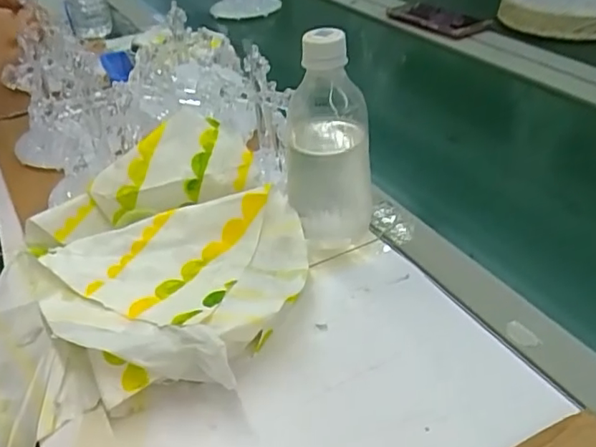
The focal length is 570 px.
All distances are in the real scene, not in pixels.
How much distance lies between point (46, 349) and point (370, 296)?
237 millimetres

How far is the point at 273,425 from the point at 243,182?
0.706 feet

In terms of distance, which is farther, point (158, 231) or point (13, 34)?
point (13, 34)

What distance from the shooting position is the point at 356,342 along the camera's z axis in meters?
0.40

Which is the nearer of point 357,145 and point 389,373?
point 389,373

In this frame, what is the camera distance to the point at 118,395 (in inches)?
14.13

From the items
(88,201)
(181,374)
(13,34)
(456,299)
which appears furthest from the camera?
(13,34)

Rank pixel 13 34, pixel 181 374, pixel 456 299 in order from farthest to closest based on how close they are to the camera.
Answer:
pixel 13 34
pixel 456 299
pixel 181 374

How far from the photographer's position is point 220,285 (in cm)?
40.8

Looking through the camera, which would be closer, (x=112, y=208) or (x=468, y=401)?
(x=468, y=401)

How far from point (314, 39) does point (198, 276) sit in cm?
18.9

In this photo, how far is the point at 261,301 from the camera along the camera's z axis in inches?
15.18

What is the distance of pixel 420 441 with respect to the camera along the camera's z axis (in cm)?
33.9

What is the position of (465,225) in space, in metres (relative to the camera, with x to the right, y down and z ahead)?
(0.162, 0.002, 0.553)

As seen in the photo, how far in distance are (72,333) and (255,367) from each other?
0.400 ft

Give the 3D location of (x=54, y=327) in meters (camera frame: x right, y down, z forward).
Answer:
(-0.163, 0.069, 0.383)

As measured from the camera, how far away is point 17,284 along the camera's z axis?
48.1 centimetres

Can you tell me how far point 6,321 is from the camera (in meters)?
0.44

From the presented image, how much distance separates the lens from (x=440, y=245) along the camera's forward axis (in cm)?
48.6

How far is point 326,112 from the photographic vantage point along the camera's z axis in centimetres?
41.8

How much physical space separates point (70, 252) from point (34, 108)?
25.2cm

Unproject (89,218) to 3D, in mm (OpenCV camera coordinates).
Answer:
(-179, -5, 496)

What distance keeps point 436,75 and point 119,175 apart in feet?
2.07
